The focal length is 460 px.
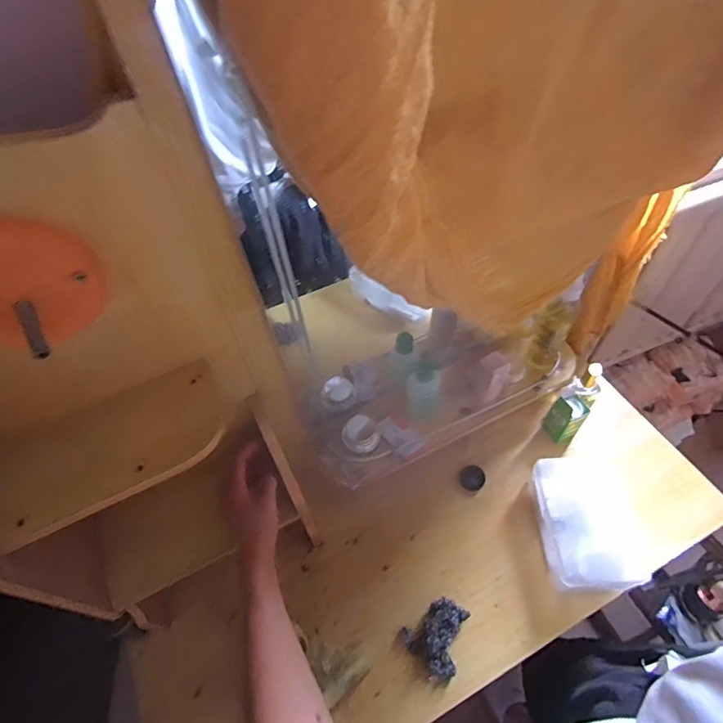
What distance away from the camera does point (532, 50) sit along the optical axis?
31.9cm

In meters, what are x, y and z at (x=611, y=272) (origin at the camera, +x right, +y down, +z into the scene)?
(0.386, -0.137, 0.716)

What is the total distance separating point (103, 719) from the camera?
1.081 metres

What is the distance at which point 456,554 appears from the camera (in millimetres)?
682

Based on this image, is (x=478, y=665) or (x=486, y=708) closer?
(x=478, y=665)

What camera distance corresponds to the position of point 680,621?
0.918 meters

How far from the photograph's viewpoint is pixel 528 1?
303 mm

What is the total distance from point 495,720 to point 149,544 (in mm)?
897

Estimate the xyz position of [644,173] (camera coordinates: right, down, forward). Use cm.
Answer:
(27.1, -18.0, 44.4)

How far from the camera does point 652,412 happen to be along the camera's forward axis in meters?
1.194

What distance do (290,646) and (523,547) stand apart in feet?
1.314

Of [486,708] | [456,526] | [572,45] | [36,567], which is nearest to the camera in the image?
[572,45]

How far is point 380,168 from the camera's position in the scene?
0.259 metres

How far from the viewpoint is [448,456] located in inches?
29.43

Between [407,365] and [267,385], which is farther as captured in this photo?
[407,365]

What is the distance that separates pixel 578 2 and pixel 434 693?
70.3cm

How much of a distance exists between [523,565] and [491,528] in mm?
65

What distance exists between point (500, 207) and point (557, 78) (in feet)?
0.309

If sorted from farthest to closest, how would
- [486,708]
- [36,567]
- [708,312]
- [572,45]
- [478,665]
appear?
[708,312] > [486,708] > [478,665] > [36,567] > [572,45]

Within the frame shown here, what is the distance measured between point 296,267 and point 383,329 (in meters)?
0.538

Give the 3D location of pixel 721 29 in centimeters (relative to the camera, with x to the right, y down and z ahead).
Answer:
(26.7, -24.7, 34.4)

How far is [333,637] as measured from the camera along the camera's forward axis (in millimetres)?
625

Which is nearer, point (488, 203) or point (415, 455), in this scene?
point (488, 203)
